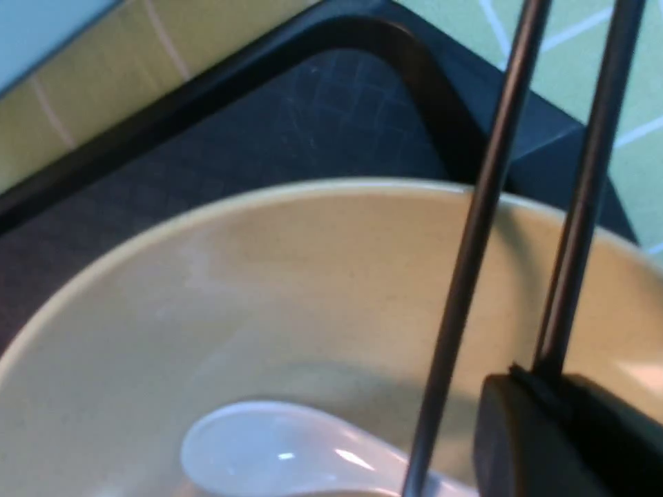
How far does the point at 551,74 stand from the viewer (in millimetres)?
201

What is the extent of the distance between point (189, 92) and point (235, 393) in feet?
0.33

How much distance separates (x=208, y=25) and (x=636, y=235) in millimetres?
157

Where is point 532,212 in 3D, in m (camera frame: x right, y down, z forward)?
(0.043, -0.008, 0.139)

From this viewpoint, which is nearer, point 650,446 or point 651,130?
point 650,446

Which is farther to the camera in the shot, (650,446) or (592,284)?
(592,284)

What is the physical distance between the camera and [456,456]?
0.21m

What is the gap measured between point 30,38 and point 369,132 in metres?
0.11

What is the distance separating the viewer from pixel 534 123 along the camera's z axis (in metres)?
0.18

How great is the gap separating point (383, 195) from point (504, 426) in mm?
56

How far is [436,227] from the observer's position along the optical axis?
15.1 centimetres

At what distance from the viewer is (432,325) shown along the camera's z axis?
0.19 m

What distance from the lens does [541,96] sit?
0.20 metres

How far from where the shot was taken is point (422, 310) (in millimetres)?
188

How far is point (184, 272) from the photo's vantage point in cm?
15.8

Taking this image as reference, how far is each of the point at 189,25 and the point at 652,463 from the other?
0.17 m

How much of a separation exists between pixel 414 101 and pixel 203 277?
0.09m

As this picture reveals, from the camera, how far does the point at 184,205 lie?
211mm

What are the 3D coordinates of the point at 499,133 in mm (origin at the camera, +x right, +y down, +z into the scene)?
(32, -22, 124)

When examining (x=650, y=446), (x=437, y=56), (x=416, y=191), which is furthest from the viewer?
(x=437, y=56)

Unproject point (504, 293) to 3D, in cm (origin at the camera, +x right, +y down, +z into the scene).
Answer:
(4.6, 1.2, 17.2)

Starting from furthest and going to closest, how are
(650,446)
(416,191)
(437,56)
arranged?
(437,56) → (416,191) → (650,446)

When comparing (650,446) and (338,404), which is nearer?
(650,446)
